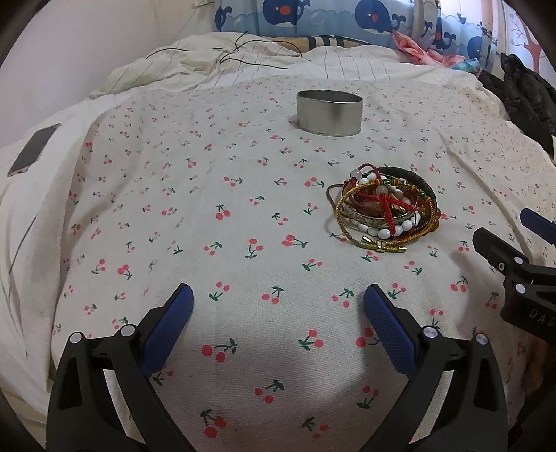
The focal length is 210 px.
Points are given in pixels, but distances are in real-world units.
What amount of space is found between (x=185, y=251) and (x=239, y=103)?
33.5 centimetres

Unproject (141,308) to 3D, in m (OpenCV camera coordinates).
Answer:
(-0.091, 0.055, 0.116)

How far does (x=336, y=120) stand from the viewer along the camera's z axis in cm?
25.1

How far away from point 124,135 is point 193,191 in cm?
20.0

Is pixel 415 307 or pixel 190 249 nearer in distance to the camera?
pixel 415 307

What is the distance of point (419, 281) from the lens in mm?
115

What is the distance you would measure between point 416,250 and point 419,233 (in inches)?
0.52

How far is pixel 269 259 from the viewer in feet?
0.473

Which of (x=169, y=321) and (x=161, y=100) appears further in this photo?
(x=161, y=100)

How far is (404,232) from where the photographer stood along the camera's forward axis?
0.148 meters

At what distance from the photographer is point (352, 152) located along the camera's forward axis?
229 millimetres

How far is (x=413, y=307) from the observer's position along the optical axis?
0.103 metres

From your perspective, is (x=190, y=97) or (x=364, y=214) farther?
(x=190, y=97)

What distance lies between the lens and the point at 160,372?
0.085 meters

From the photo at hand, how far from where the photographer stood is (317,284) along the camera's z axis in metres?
0.124

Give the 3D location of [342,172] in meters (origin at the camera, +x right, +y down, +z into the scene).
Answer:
(0.068, -0.056, 0.210)

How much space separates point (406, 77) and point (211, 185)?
78.3 cm

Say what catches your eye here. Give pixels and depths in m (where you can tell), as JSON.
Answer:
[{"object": "cherry-print white cloth", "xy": [215, 195], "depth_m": 0.196}, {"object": "phone", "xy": [33, 150]}, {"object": "round bare-metal tin", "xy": [330, 113], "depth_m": 0.245}]
